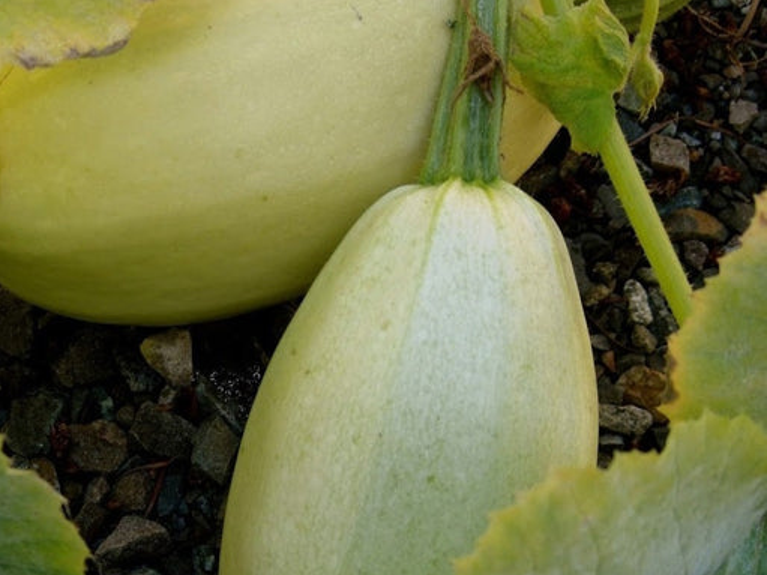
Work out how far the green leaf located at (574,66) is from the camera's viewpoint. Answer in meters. 0.704 meters
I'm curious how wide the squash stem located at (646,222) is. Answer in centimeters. 0.9 centimeters
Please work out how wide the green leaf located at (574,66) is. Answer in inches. 1.7 inches
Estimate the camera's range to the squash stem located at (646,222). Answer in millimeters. 724 millimeters
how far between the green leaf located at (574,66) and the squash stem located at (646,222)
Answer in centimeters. 5.7 centimeters
